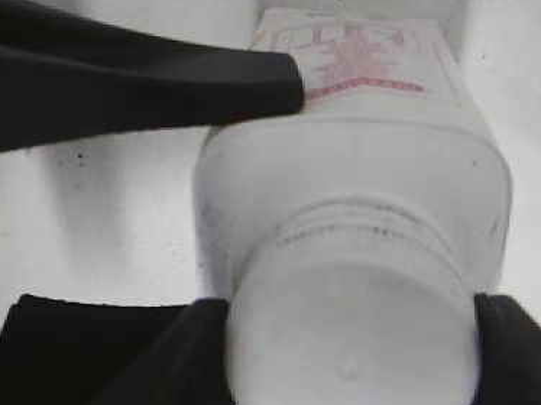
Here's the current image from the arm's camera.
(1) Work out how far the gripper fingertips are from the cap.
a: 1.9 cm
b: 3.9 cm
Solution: a: 1.9 cm
